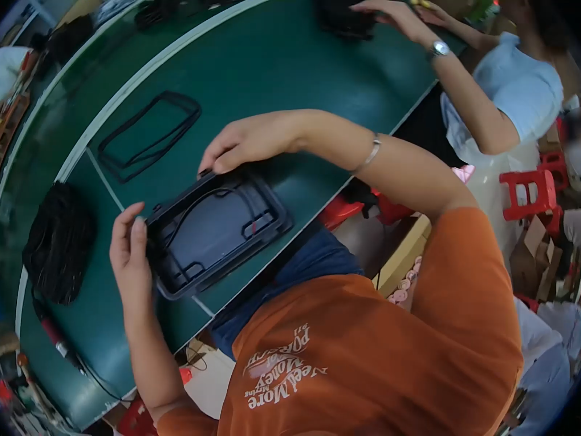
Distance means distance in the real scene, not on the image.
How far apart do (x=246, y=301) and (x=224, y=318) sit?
0.070 meters

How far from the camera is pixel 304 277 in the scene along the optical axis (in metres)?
0.463

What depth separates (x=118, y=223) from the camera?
0.215 meters

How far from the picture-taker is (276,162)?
0.979 feet

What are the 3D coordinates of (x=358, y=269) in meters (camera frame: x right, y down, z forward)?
(0.164, 0.122, 0.504)

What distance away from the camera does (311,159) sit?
1.012 ft

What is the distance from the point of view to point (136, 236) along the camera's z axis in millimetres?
216

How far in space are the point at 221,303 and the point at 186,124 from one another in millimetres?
274

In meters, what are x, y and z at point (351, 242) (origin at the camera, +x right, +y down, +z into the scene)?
(0.296, 0.117, 1.050)

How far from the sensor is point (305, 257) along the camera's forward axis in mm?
471

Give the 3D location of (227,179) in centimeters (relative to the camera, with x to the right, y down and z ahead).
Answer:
(-8.0, -4.9, 27.4)

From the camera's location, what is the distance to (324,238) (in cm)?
50.9

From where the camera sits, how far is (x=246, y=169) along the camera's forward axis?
264mm

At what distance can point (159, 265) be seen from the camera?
24.9 centimetres

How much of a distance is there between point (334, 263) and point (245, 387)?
324 millimetres
